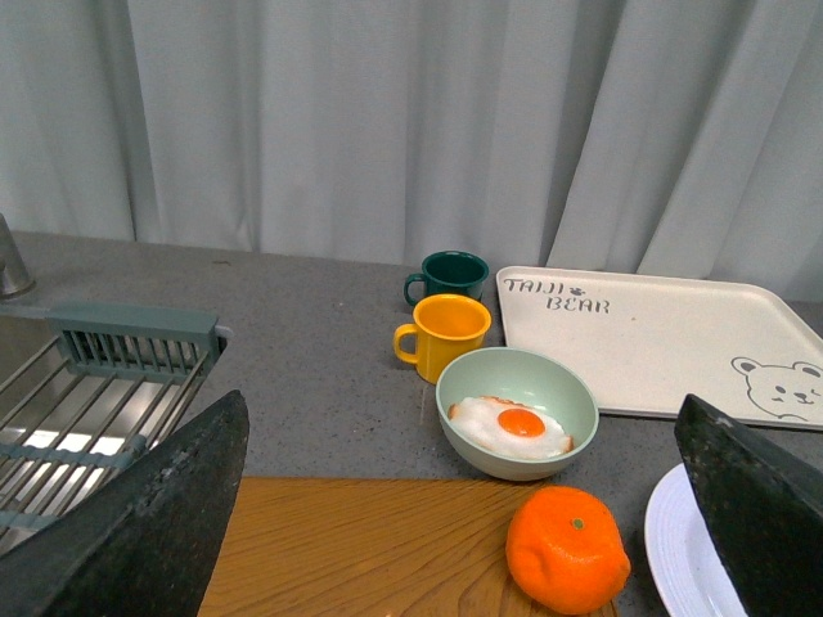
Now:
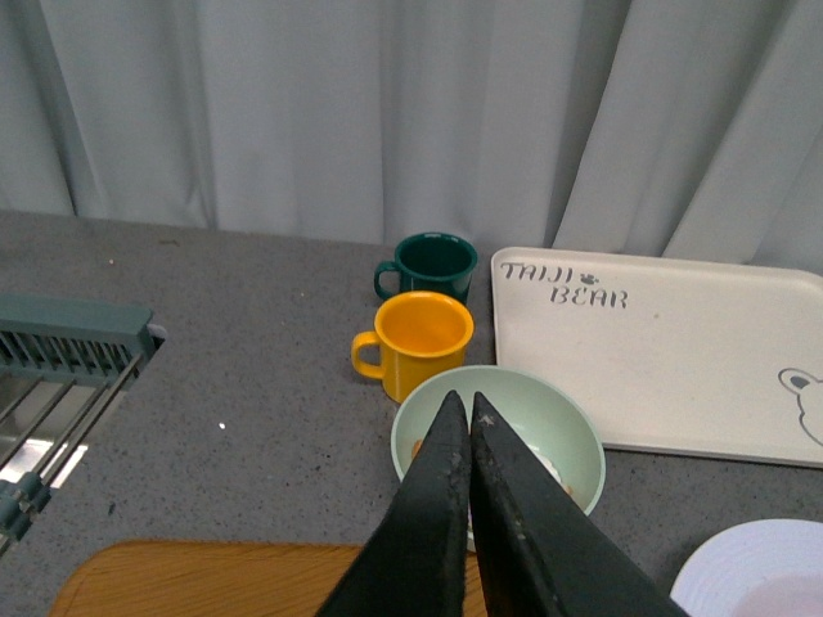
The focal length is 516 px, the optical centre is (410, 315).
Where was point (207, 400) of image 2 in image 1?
[275, 381]
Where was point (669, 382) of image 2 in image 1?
[645, 367]
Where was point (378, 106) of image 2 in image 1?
[404, 150]
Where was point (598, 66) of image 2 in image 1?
[579, 120]
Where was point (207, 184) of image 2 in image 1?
[255, 214]
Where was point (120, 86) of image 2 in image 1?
[191, 134]
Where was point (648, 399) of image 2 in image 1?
[629, 379]
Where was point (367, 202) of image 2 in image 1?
[391, 228]
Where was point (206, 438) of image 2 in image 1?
[279, 409]
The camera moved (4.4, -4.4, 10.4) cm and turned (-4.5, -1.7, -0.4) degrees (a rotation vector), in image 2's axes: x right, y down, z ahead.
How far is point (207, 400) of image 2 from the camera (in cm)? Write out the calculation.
Match in image 1: (275, 381)
Lens distortion: small
Corrected for the turn = (275, 381) rotated by (4.5, 1.7, 0.4) degrees = (292, 339)
Shift in x = 292 - 207 = 85 px
Pixels from centre = 292 - 410 = -118 px
Depth = (focal length · move right - pixels from centre · move ahead) / shift = (516 · 4.4 - (-118) · 10.4) / 85 = (2270.4 - (-1227.2)) / 85 = 3497.6 / 85 = 41.1 cm
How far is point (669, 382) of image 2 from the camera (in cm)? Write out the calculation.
Match in image 1: (645, 367)
Lens distortion: small
Corrected for the turn = (645, 367) rotated by (4.5, 1.7, 0.4) degrees = (662, 328)
Shift in y = 328 - 382 = -54 px
Pixels from centre = 328 - 315 = 13 px
Depth = (focal length · move down - pixels from centre · move ahead) / shift = (516 · (-4.4) - 13 · 10.4) / (-54) = (-2270.4 - 135.2) / (-54) = -2405.6 / (-54) = 44.5 cm
